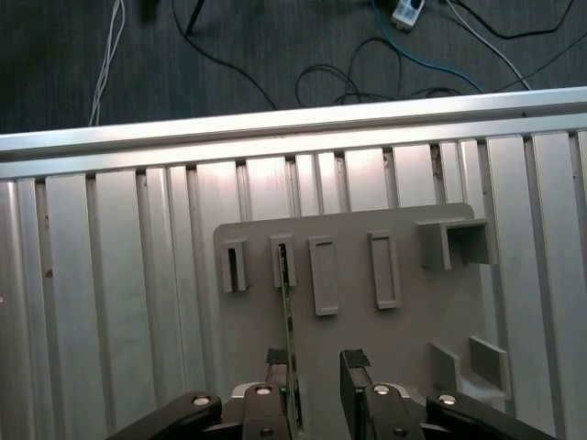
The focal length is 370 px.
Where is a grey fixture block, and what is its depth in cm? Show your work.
Pixel: (465, 238)
Opposite edges: (420, 247), (493, 238)
Size in the image = sqrt((493 - 420)**2 + (247 - 238)**2) = 74 px
Actual size ~ 5.0 cm
Distance from the camera = focal length * actual size / size in the image = 370 * 5.0 / 74 = 25.0 cm
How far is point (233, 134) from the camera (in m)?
0.295
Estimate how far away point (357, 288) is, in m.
0.283
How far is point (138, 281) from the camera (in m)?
0.285
